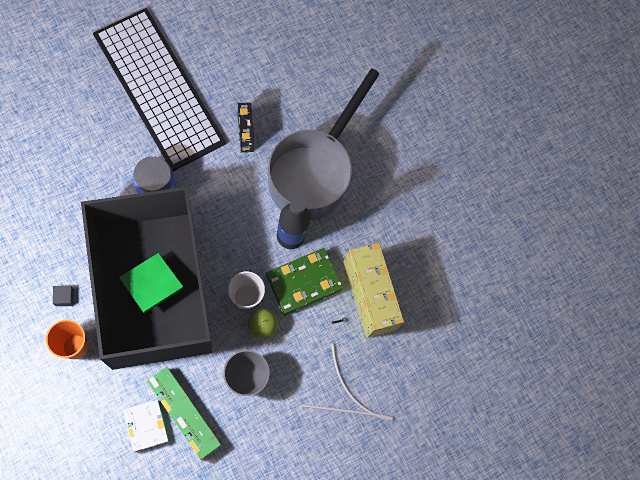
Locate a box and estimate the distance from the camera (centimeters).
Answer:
(304, 281), 183.6 centimeters

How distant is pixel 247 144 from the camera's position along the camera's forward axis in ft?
6.17

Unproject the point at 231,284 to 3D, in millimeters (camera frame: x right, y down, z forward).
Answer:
(-175, 88, 1781)

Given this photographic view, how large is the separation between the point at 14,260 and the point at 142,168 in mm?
324

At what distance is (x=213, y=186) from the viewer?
190.3cm

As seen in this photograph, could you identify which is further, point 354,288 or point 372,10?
point 372,10

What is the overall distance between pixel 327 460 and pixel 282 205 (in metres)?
0.52

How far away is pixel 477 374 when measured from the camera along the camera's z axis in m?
1.85

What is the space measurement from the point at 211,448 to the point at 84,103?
0.78m

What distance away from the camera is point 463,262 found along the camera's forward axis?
6.269 feet

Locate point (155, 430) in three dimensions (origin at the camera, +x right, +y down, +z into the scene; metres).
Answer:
(-0.318, 0.368, 1.742)

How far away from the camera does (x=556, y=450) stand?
182.9 centimetres

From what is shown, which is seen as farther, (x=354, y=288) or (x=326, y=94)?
(x=326, y=94)

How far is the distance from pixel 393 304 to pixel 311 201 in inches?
11.77

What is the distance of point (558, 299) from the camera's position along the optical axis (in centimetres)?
190.9

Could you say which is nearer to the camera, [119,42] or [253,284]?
[253,284]

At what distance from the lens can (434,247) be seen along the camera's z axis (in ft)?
6.28

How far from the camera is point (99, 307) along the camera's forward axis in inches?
66.28
